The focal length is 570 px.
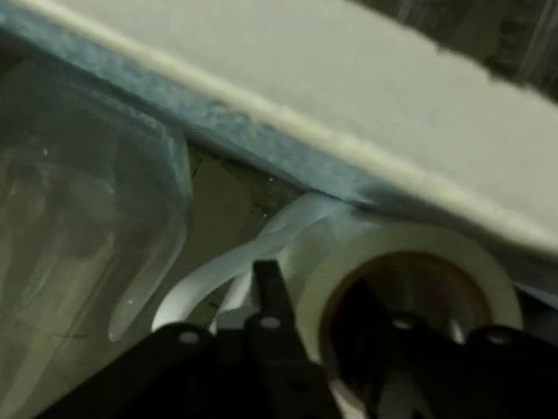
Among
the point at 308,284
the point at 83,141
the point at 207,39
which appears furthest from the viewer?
the point at 83,141

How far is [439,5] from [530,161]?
30.4cm

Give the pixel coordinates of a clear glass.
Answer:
(32,250)

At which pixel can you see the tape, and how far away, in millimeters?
(414, 237), 143 millimeters

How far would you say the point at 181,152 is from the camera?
0.614 feet

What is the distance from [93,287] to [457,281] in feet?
0.345

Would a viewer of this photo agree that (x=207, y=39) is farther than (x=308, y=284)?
No

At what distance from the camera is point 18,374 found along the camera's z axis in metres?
0.167

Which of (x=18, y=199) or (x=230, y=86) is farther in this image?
(x=18, y=199)

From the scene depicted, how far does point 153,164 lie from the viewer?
179mm

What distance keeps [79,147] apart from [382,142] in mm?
105

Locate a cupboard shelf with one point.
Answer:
[194, 18]

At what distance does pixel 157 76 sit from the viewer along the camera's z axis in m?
0.106

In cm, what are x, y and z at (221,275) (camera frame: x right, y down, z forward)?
(-1.9, 2.2, 18.9)

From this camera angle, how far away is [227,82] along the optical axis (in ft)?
0.306

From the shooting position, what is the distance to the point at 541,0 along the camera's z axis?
37.9cm

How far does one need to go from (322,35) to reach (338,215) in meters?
0.101

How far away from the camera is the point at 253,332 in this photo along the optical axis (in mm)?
123

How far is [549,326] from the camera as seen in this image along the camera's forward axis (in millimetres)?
275

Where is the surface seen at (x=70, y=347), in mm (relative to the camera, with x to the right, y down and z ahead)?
(-67, 44, 173)
